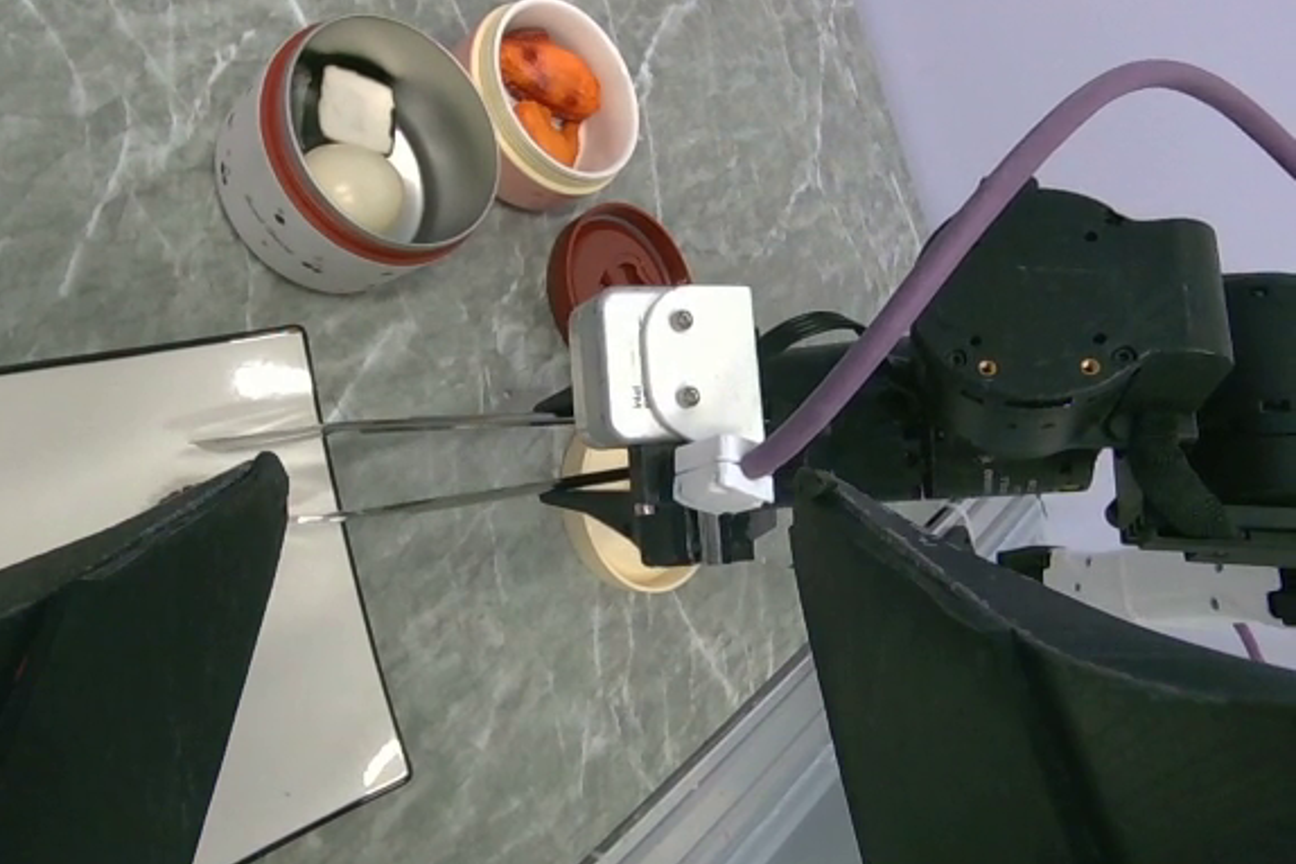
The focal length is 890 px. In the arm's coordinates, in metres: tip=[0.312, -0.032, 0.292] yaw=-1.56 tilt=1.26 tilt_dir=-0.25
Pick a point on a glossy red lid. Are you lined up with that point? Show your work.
Glossy red lid: pixel (615, 244)
Going straight down, the gripper lands at: (116, 568)
Error right in the image ~ 0.264 m
Error up in the image ~ 0.223 m
Image right, in the arm's axes = (cos(yaw), sin(yaw)) = (cos(-1.56), sin(-1.56)) = (0.011, -1.000)
Image up, in the arm's axes = (-sin(yaw), cos(yaw)) = (1.000, 0.011)
Move = error right * image right + error up * image up = 0.264 * (0.011, -1.000) + 0.223 * (1.000, 0.011) = (0.226, -0.262) m
New position = tip + move = (0.312, -0.032) + (0.226, -0.262) = (0.538, -0.294) m
Length of the move = sqrt(0.226**2 + (-0.262)**2) = 0.346 m
Lined up (within 0.02 m)? 0.346 >= 0.02, so no
